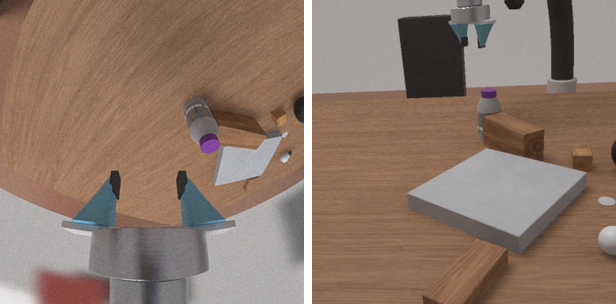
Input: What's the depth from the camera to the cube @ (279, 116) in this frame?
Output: The depth is 26.3 cm.
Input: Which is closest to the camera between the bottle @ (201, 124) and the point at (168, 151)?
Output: The bottle @ (201, 124), it seems.
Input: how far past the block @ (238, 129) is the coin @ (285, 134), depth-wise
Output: It's 8.7 cm deeper.
